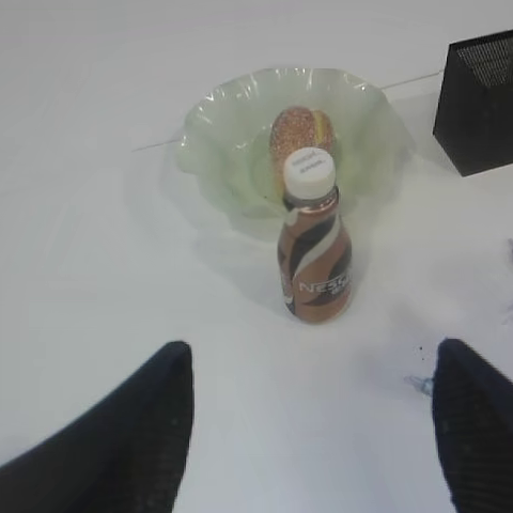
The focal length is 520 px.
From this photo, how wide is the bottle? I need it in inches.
1.9
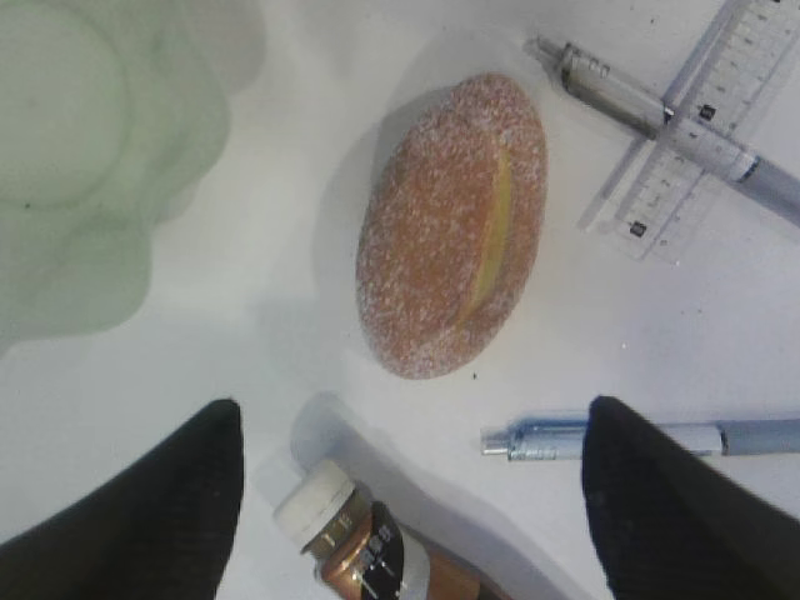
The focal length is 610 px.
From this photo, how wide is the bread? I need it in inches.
2.3
